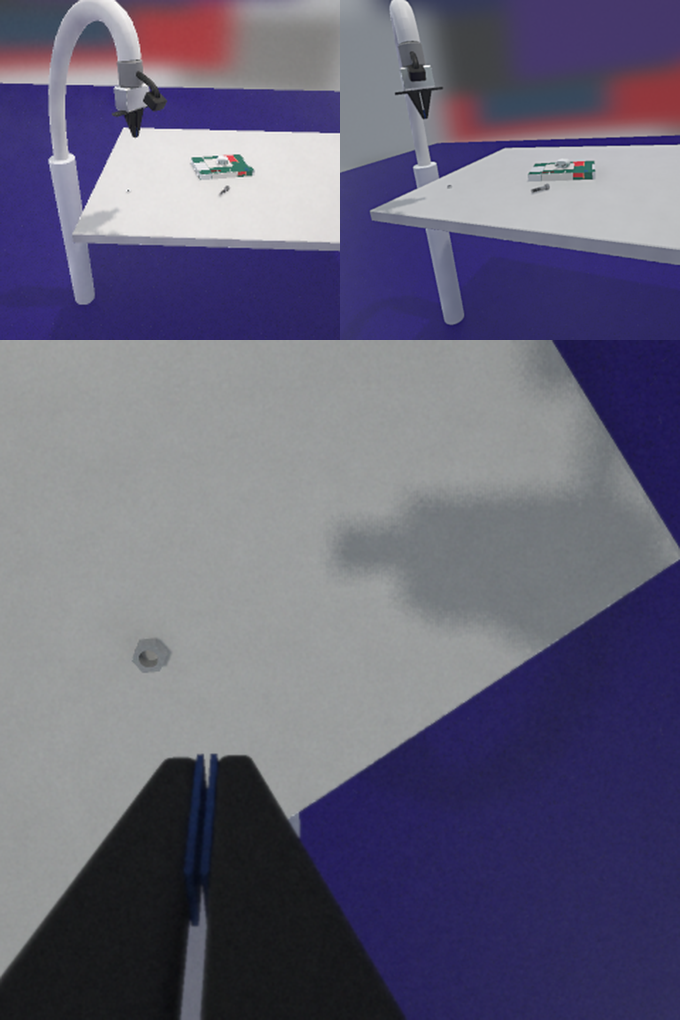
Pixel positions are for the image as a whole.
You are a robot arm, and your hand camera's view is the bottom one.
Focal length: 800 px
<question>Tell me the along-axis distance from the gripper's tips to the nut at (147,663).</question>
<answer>212 mm.</answer>
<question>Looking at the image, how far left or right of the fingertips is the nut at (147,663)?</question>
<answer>44 mm left.</answer>
